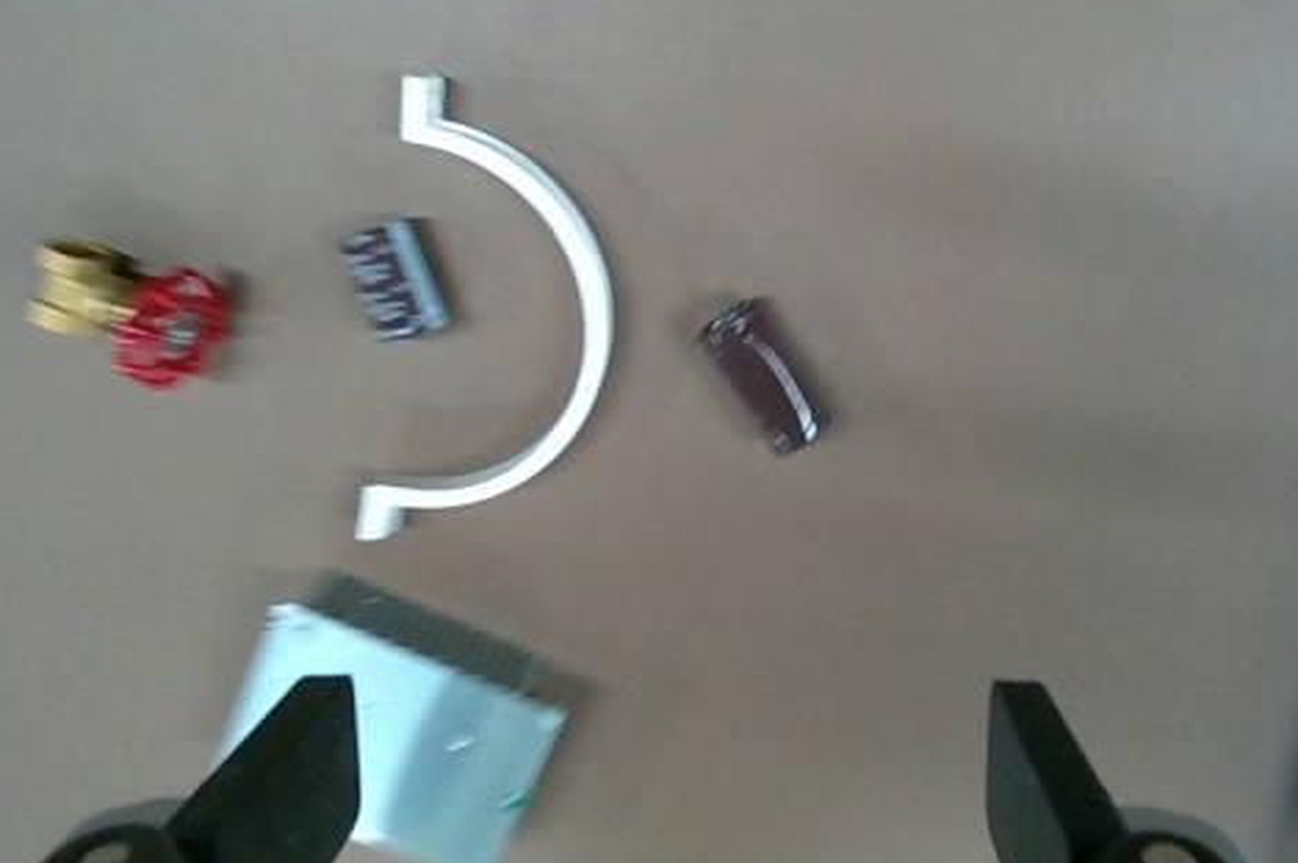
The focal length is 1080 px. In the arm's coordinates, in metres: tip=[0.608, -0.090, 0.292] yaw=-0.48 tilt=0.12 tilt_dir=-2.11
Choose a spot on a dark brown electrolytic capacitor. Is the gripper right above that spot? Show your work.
Dark brown electrolytic capacitor: pixel (740, 341)
Spot straight below the gripper: (719, 337)
Gap right in the picture ≈ 0.009 m
Gap up in the picture ≈ -0.002 m
Picture right, in the arm's axes = (cos(yaw), sin(yaw)) = (cos(-0.48), sin(-0.48)) = (0.887, -0.462)
Picture up, in the arm's axes = (-sin(yaw), cos(yaw)) = (0.462, 0.887)
Move = gap right × picture right + gap up × picture up = 0.009 × (0.887, -0.462) + (-0.002) × (0.462, 0.887) = (0.007, -0.006) m
New position = tip + move = (0.608, -0.090) + (0.007, -0.006) = (0.615, -0.096) m
Distance to move = √(0.007² + (-0.006)²) = 0.009 m
Lined up (within 0.02 m)? 0.009 < 0.02, so yes
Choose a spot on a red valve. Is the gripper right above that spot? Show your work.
Red valve: pixel (172, 333)
Spot straight below the gripper: (719, 337)
Gap right in the picture ≈ -0.218 m
Gap up in the picture ≈ 0.010 m
Picture right, in the arm's axes = (cos(yaw), sin(yaw)) = (cos(-0.48), sin(-0.48)) = (0.887, -0.462)
Picture up, in the arm's axes = (-sin(yaw), cos(yaw)) = (0.462, 0.887)
Move = gap right × picture right + gap up × picture up = -0.218 × (0.887, -0.462) + 0.010 × (0.462, 0.887) = (-0.189, 0.110) m
New position = tip + move = (0.608, -0.090) + (-0.189, 0.110) = (0.419, 0.020) m
Distance to move = √((-0.189)² + 0.110²) = 0.219 m
Lined up (within 0.02 m)? 0.219 ≥ 0.02, so no
